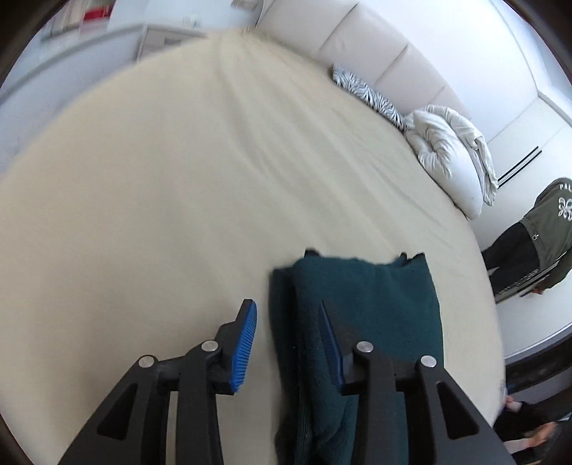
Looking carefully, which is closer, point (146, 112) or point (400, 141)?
point (146, 112)

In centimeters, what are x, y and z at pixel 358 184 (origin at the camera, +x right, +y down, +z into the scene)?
(14.4, -12.1, 40.3)

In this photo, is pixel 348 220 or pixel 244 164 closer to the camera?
pixel 244 164

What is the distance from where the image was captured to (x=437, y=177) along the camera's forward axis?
0.904 metres

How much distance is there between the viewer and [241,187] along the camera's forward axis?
0.241 m

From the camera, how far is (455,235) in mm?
705

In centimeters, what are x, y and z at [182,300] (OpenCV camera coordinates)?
(-8.0, 4.2, 15.4)

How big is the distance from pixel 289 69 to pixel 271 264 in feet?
2.702

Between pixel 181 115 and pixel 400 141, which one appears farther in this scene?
pixel 400 141

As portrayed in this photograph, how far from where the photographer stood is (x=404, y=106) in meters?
1.201

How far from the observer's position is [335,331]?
88mm

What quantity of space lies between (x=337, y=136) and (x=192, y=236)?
0.446 meters

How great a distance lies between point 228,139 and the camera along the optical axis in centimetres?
27.0

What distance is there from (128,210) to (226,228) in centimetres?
9.7

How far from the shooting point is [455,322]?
1.306 feet

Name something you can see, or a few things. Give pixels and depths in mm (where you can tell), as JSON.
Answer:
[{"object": "teal knit garment", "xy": [368, 322]}, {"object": "cream bed sheet", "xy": [160, 196], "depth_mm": 182}]

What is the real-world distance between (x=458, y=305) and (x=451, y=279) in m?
0.076

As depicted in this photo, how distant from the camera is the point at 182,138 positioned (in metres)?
0.228
